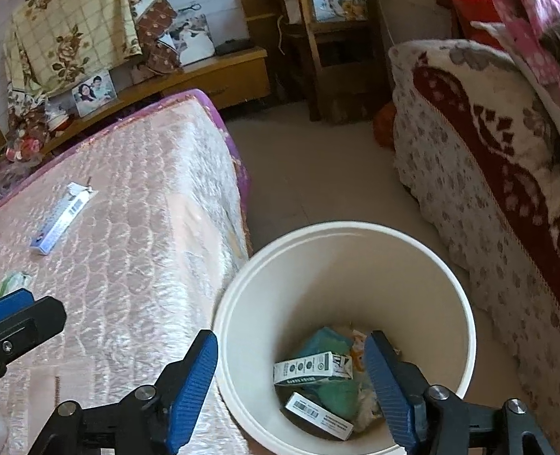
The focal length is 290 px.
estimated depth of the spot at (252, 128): 1445 millimetres
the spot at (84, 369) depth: 167 millimetres
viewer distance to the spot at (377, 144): 1121 millimetres
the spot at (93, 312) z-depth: 207 millimetres
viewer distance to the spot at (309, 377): 346 millimetres
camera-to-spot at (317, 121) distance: 1373 millimetres
